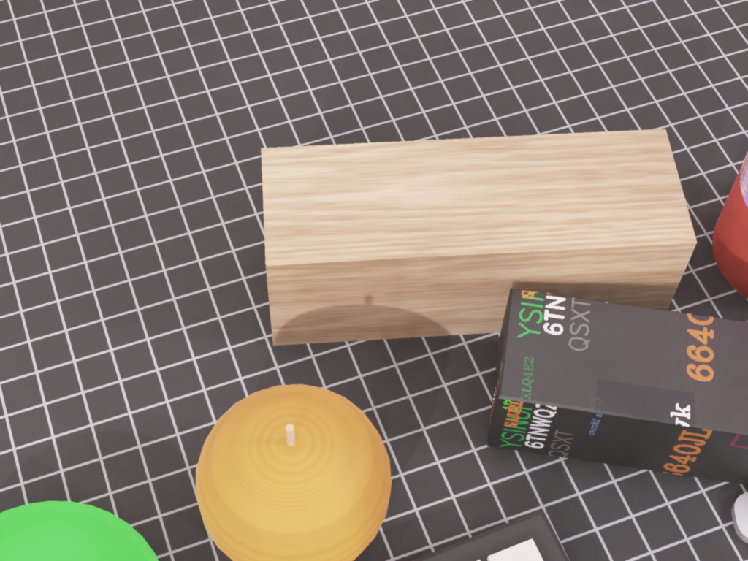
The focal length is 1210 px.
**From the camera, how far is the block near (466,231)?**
417 mm

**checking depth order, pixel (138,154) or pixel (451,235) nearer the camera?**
pixel (451,235)

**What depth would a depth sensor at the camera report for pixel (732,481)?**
424 mm

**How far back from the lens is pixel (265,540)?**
363 mm

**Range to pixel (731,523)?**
418 mm

